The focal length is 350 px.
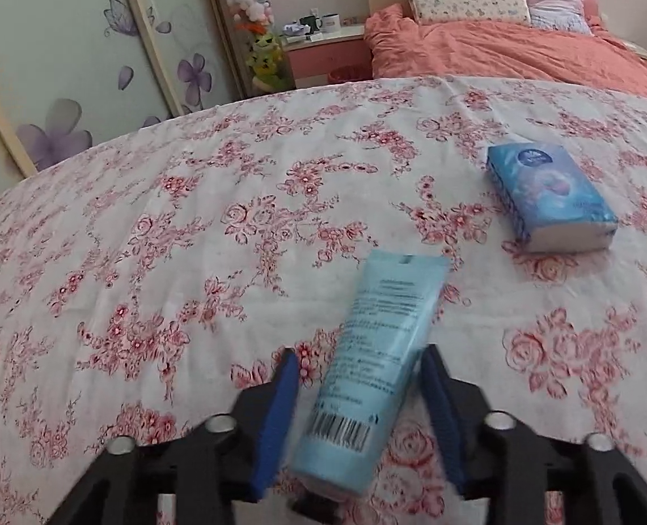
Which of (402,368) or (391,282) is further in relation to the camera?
(391,282)

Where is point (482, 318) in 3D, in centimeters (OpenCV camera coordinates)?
(6.5, 2.3, 13.2)

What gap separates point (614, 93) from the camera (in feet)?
0.823

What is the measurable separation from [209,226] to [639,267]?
246 millimetres

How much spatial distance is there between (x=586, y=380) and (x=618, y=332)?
31mm

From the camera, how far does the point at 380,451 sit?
9.6 cm

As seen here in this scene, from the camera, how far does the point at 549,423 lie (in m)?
0.096

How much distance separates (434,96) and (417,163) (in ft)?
0.352

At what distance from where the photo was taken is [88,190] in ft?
0.984

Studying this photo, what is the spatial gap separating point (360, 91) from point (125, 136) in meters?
0.298

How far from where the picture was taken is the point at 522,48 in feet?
3.583

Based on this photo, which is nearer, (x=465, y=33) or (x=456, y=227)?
(x=456, y=227)

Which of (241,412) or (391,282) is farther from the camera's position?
(391,282)

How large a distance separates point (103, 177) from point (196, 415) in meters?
0.297

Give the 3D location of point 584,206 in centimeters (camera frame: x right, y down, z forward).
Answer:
(12.3, -2.8, 13.1)

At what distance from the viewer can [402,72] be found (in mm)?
1027

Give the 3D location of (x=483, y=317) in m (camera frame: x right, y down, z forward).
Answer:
(0.065, 0.023, 0.131)

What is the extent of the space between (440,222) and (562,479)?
13.7 centimetres

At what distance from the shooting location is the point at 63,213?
0.939ft

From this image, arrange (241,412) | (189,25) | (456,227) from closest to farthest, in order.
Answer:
1. (241,412)
2. (456,227)
3. (189,25)

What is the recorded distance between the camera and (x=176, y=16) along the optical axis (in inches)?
50.28

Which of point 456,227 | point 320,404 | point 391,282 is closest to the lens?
point 320,404

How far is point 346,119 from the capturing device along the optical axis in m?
0.264
